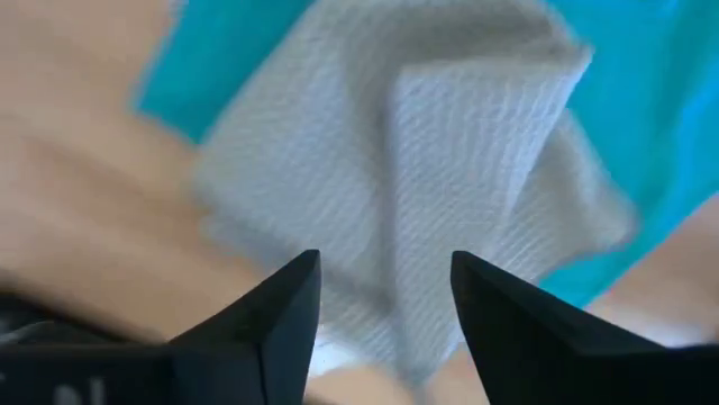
Query: displacement to the teal towel @ (645, 100), fingertip origin, gripper axes
Answer in a sentence.
Result: In the end effector's own frame, reaching the teal towel @ (645, 100) takes a move of 14.8 cm right, 3.8 cm up and 11.1 cm forward.
